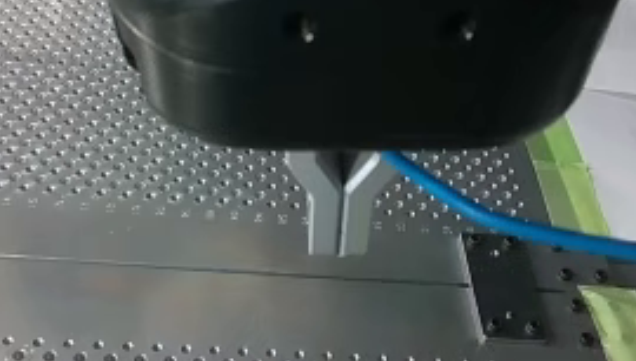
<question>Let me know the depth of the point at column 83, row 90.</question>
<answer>657 mm</answer>
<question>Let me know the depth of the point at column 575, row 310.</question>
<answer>569 mm</answer>
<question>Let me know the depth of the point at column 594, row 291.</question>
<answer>584 mm</answer>
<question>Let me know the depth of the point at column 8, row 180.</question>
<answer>571 mm</answer>
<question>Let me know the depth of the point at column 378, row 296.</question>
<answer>550 mm</answer>
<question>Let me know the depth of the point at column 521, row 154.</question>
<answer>689 mm</answer>
